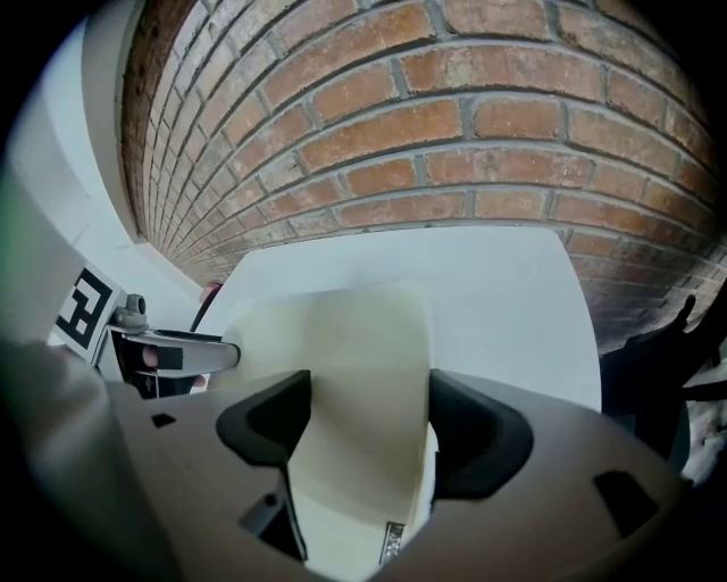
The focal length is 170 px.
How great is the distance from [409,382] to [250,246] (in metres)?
0.624

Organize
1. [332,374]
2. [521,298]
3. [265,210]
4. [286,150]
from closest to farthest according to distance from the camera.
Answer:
[332,374] → [521,298] → [286,150] → [265,210]

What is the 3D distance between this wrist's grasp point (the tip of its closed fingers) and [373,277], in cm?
17.5

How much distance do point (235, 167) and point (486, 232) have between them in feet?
1.598

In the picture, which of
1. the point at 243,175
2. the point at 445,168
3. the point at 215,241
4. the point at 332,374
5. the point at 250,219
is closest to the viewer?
the point at 332,374

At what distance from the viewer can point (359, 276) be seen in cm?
27.8

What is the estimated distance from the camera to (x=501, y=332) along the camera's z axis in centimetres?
15.7

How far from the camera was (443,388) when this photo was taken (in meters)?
0.068

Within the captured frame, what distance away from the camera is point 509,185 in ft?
0.554

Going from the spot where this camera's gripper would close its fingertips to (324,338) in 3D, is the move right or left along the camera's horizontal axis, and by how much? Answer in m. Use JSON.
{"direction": "left", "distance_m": 0.018}

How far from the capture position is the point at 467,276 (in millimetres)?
206

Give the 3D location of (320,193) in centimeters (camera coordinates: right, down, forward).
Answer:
(-8.1, -17.1, 27.9)

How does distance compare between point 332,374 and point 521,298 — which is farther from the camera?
point 521,298

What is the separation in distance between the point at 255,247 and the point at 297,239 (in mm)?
219

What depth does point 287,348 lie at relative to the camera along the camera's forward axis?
107 mm

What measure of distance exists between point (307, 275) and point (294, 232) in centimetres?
13.7

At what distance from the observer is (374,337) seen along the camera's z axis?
0.093 metres

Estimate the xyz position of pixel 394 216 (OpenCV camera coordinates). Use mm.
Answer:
(49, -124, 278)

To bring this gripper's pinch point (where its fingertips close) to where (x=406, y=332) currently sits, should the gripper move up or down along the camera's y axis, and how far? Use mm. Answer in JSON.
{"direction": "up", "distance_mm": 30}

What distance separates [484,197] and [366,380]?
0.883 ft

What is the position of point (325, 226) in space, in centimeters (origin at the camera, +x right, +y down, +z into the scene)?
(-8.6, -13.2, 34.6)

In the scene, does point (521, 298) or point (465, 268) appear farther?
point (465, 268)

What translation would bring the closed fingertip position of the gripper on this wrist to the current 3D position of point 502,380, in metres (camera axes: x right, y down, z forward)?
(0.145, 0.039, 0.028)

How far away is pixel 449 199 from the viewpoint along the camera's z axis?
0.222 meters

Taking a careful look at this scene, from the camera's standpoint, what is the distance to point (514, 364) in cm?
13.6

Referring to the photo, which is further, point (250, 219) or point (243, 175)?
point (250, 219)

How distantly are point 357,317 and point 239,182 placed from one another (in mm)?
423
